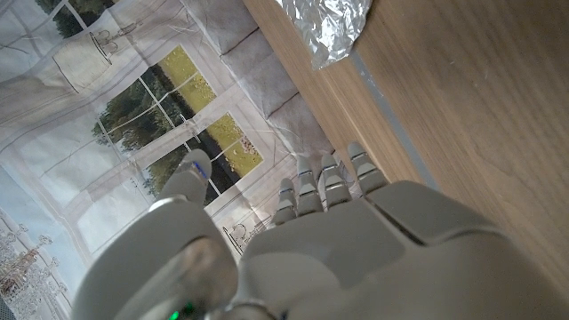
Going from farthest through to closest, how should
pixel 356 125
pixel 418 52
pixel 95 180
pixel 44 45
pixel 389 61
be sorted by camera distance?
pixel 44 45
pixel 95 180
pixel 356 125
pixel 389 61
pixel 418 52

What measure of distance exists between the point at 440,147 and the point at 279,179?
1.076 feet

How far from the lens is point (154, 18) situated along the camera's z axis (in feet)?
1.662

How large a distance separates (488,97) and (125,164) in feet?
1.917

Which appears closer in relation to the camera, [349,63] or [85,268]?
[349,63]

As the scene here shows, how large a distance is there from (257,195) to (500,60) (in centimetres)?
41.5

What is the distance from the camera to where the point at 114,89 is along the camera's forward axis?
1.610 feet

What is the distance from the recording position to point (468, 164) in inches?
7.39

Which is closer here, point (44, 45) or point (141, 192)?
point (141, 192)

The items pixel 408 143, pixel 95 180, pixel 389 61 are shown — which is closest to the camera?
pixel 389 61

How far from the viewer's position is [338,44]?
0.236 m

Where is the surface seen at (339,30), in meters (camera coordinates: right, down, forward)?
(0.067, -0.141, 0.225)

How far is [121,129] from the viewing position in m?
0.467

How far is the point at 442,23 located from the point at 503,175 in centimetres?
12.5

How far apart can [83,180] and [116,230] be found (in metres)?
0.126

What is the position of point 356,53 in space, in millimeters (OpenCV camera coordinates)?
(92, -124, 239)

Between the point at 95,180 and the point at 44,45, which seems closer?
the point at 95,180

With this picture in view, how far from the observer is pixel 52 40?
0.503 m

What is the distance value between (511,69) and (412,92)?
77mm

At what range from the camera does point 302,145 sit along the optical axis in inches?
19.82

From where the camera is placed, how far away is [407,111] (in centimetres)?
21.9

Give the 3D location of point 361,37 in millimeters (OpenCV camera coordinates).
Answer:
(89, -128, 217)

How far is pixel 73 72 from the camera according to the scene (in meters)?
0.490
